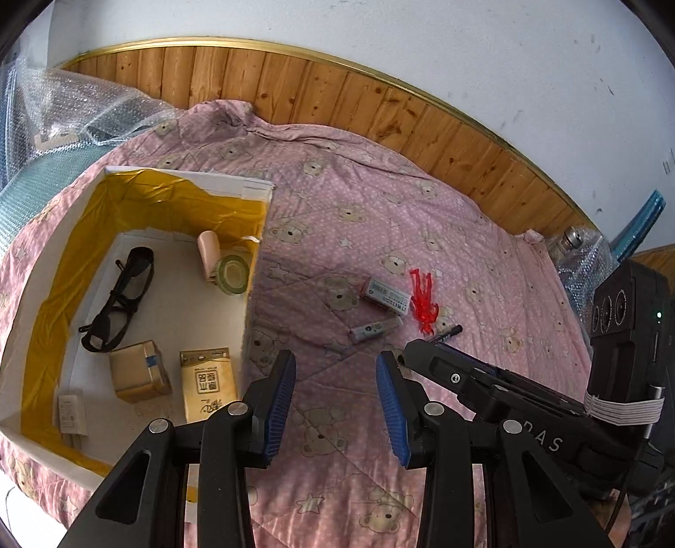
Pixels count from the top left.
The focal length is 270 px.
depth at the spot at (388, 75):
45.5 cm
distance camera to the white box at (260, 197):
28.4 cm
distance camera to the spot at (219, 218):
30.5 cm
